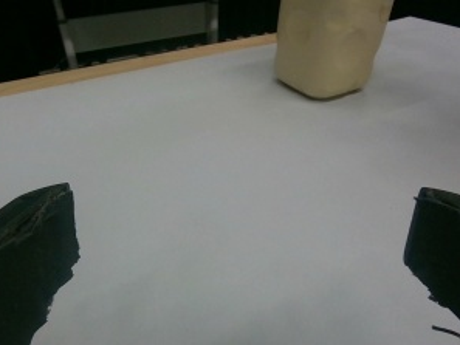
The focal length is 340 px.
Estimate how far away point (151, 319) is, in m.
0.162
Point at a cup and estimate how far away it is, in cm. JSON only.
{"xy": [332, 40], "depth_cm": 30.0}
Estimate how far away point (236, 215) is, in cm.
21.6
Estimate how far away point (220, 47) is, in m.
0.537
